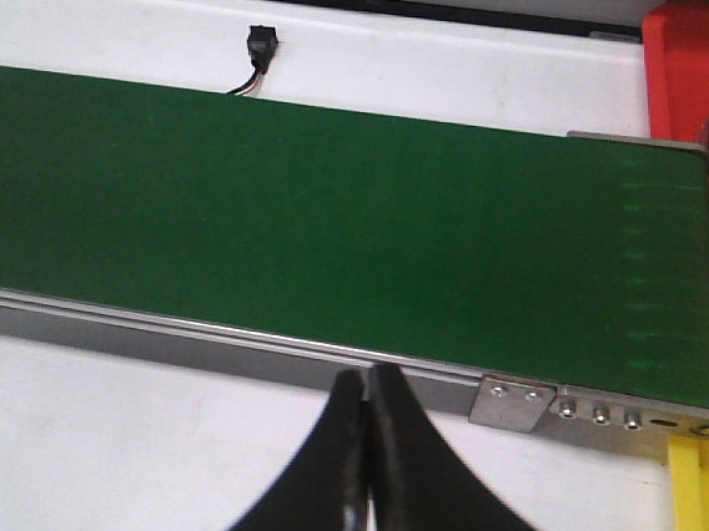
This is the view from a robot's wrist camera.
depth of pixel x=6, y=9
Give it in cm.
55.1 centimetres.
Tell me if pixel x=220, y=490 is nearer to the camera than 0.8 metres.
Yes.
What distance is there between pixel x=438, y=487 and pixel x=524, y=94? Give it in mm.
430 millimetres.
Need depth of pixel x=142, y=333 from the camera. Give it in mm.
328 millimetres.
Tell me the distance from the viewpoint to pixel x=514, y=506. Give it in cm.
31.6 centimetres.
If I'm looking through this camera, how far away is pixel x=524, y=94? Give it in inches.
18.0 inches.
